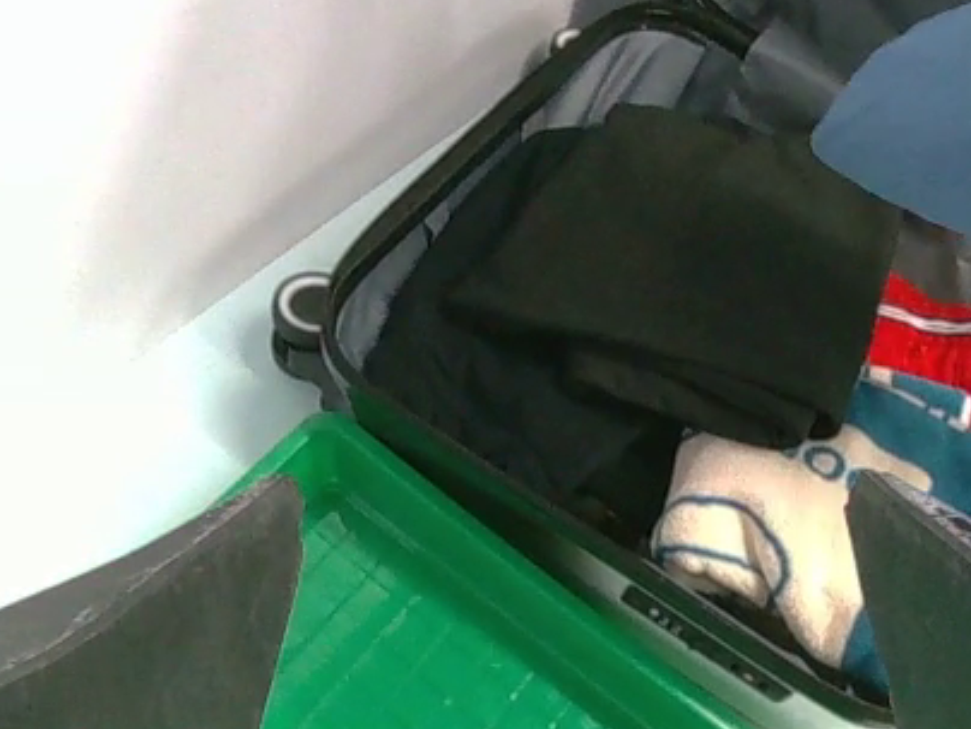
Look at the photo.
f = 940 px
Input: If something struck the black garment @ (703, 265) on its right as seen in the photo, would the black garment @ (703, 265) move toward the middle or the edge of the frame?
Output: the middle
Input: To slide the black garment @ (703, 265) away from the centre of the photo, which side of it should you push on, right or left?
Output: left
